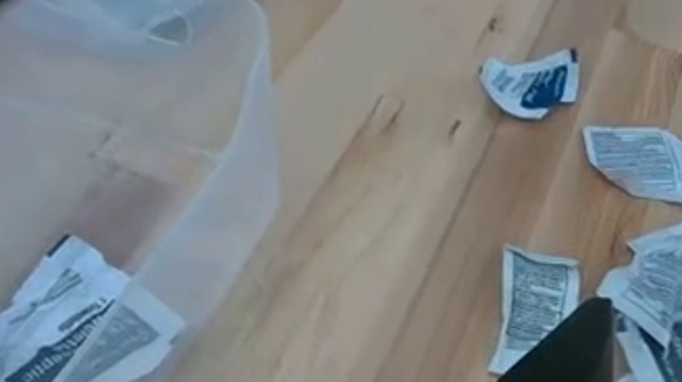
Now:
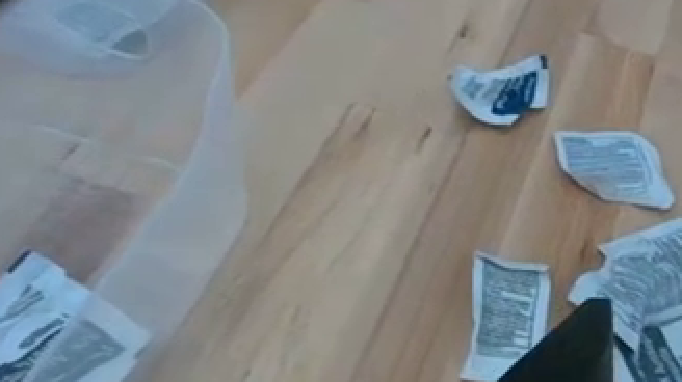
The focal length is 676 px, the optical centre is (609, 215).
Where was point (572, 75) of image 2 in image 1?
[602, 70]
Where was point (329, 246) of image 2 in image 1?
[360, 236]
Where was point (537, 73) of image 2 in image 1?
[567, 67]
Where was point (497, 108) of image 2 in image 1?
[527, 102]
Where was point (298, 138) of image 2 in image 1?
[329, 128]
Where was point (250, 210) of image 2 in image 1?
[282, 199]
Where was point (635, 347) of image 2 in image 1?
[665, 344]
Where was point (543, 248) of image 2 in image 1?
[573, 242]
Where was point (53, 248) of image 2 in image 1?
[90, 232]
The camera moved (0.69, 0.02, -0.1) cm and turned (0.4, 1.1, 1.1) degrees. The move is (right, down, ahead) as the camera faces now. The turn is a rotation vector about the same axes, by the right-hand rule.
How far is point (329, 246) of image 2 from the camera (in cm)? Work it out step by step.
Same point in image 1: (360, 236)
Lens distortion: small
Corrected for the turn = (360, 236) rotated by (-0.4, -1.1, -1.1) degrees = (346, 246)
Parallax in x = 346 − 329 = 17 px
Pixels from centre = 346 − 609 = -263 px
Depth = (focal length × move right − pixels from centre × move ahead) ÷ parallax = (676 × 0.69 − (-263) × (-0.1)) ÷ 17 = (466.44 − 26.3) ÷ 17 = 440.14 ÷ 17 = 25.9 cm
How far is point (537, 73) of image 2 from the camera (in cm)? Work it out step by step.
Same point in image 1: (567, 67)
Lens distortion: small
Corrected for the turn = (567, 67) rotated by (-0.4, -1.1, -1.1) degrees = (551, 73)
Parallax in x = 551 − 537 = 14 px
Pixels from centre = 551 − 609 = -58 px
Depth = (focal length × move right − pixels from centre × move ahead) ÷ parallax = (676 × 0.69 − (-58) × (-0.1)) ÷ 14 = (466.44 − 5.8) ÷ 14 = 460.64 ÷ 14 = 32.9 cm
